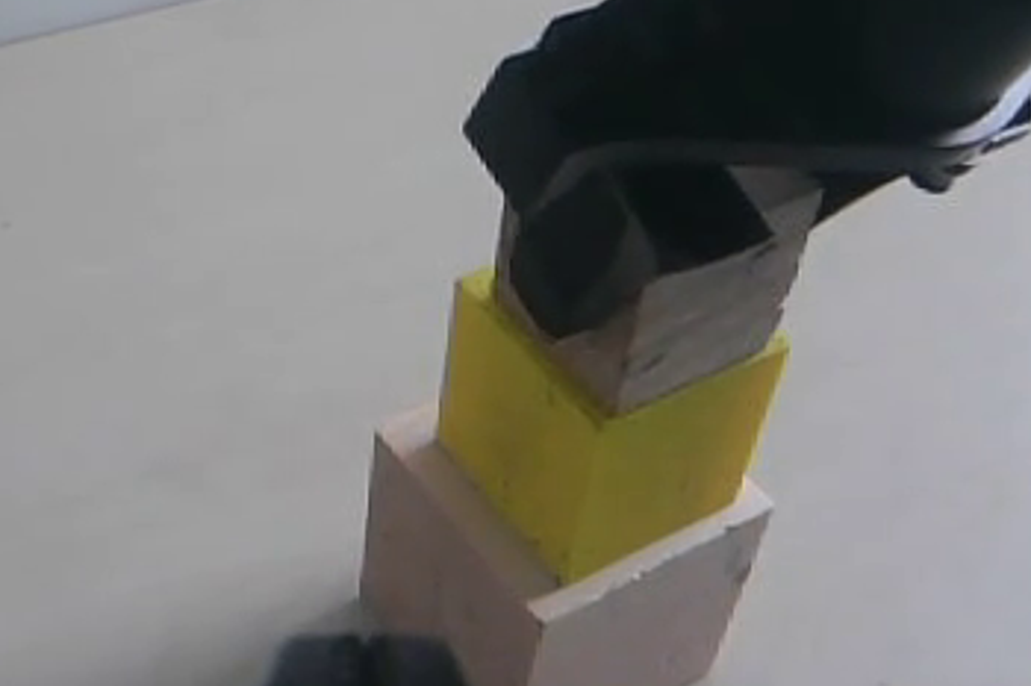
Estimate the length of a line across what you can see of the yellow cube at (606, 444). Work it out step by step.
Actual size ≈ 8.0 cm
Endpoints: (442, 408), (744, 475)
Size in pixels = √((744 − 442)² + (475 − 408)²) = 309 px
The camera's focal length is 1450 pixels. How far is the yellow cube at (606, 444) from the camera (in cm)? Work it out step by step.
Depth = focal length × actual size / size in pixels = 1450 × 8.0 / 309 = 37.5 cm
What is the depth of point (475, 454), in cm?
38.5
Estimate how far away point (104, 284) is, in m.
0.562
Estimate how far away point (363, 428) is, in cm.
51.6
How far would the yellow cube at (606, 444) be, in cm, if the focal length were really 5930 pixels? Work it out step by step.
Depth = focal length × actual size / size in pixels = 5930 × 8.0 / 309 = 153.5 cm
